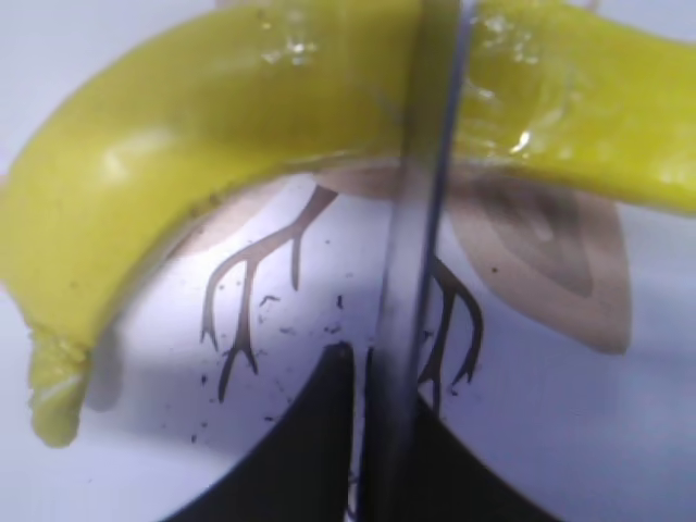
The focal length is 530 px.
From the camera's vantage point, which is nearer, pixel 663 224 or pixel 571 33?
pixel 571 33

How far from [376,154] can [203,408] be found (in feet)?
0.25

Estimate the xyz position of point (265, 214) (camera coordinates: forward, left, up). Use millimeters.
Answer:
(122, 20, 7)

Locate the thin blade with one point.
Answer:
(419, 250)

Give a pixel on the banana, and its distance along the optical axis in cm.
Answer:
[197,143], 9.1 cm

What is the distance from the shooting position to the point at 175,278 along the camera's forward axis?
0.407 ft

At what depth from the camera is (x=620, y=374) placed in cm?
13.2

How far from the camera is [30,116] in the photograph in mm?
120

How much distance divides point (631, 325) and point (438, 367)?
0.156 feet

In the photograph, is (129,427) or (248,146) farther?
(129,427)

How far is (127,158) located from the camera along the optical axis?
9.2 cm

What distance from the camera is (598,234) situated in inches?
4.97

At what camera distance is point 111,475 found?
0.429 feet

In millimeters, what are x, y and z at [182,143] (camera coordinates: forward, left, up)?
(91, 29, 17)

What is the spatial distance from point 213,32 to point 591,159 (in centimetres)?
6.9

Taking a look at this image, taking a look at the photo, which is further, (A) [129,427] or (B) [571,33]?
(A) [129,427]

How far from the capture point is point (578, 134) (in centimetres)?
9.6

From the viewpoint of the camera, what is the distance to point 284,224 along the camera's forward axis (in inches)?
4.84

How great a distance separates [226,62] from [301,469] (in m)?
0.06
